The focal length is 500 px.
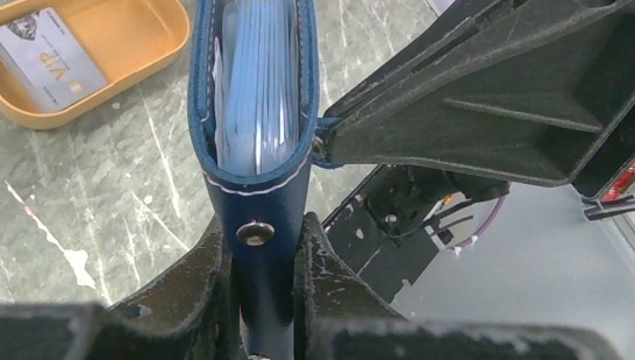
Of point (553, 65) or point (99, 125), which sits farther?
point (99, 125)

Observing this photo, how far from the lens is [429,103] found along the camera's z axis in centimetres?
14.3

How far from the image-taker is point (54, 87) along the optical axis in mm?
415

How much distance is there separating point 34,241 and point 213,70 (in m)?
0.38

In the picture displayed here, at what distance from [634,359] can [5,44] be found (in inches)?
36.63

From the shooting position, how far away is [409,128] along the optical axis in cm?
14.7

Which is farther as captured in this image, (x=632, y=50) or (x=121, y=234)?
(x=121, y=234)

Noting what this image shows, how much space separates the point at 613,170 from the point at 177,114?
1.371 feet

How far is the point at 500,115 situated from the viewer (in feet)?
0.50

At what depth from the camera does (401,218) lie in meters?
0.60

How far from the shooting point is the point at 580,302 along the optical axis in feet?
2.50

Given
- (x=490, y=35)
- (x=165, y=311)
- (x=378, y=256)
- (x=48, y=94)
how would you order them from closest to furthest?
(x=165, y=311) → (x=490, y=35) → (x=48, y=94) → (x=378, y=256)

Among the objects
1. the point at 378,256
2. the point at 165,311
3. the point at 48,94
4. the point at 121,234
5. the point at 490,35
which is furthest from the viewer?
the point at 378,256

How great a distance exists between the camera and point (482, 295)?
2.141 ft

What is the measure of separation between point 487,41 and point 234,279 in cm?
9.1

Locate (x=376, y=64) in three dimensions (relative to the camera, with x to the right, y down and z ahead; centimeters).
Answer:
(7.7, -15.2, 66.0)

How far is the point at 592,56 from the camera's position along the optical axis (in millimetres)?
141

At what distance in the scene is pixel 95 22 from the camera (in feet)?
1.54

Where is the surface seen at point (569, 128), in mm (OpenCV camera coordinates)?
(77, -16, 155)

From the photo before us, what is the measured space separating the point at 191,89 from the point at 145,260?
0.39 metres

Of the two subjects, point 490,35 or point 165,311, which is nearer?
point 165,311

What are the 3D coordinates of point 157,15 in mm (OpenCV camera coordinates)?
(-165, -169, 503)
